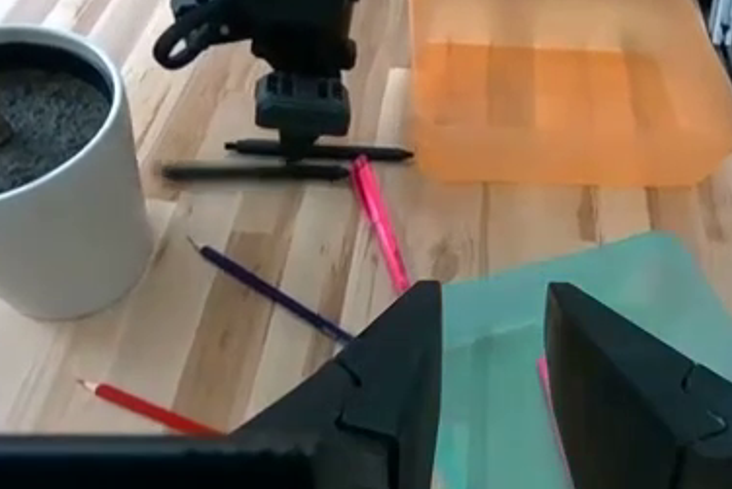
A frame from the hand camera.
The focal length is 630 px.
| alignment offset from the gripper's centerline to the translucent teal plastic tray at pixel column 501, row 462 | 2 centimetres to the right, 21 centimetres down |
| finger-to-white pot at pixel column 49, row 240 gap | 30 centimetres |
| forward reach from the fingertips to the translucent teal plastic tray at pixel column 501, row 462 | 20 centimetres |
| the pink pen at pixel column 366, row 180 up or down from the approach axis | down |
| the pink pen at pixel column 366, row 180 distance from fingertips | 38 centimetres |
